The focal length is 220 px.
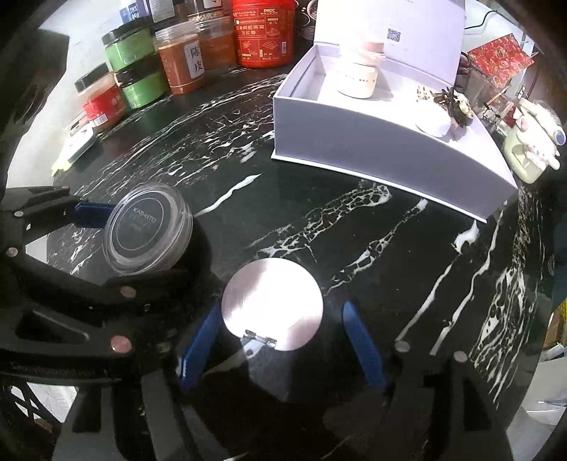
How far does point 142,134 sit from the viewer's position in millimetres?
236

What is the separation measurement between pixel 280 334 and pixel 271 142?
177 millimetres

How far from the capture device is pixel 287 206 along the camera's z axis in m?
0.17

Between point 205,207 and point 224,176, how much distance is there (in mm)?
36

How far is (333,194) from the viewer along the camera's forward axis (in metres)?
0.18

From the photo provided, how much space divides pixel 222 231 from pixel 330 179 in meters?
0.10

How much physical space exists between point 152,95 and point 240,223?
12.51 inches

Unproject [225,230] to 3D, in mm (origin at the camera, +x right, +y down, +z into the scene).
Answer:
(-45, -3, 164)

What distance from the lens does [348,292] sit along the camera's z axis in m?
0.14

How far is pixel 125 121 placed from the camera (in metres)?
0.26

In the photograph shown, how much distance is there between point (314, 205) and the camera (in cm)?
17.2

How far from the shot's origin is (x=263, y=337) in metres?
0.12

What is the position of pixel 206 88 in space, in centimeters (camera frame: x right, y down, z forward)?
(-12.5, -23.9, 28.0)

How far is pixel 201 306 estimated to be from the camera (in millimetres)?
136
